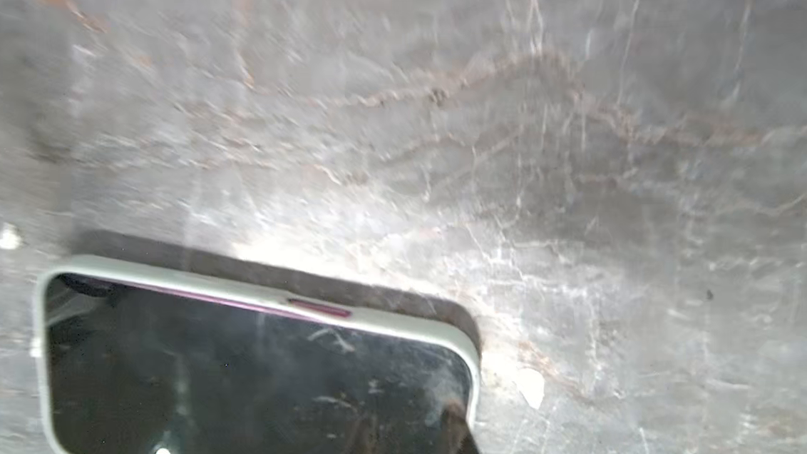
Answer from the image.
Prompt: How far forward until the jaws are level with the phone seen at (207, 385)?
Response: Roughly 5.4 centimeters ahead of the tips.

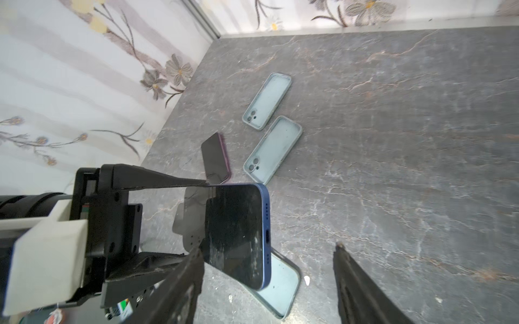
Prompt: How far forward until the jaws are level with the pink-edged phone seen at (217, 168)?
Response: Roughly 34.8 centimeters ahead of the tips.

